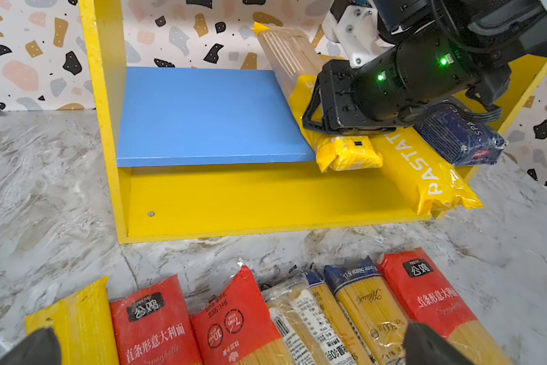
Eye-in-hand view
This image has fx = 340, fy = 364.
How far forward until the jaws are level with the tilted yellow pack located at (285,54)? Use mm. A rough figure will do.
436
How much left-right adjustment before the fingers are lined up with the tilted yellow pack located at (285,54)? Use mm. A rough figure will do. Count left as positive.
-80
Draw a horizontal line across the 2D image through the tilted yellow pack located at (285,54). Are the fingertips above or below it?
below
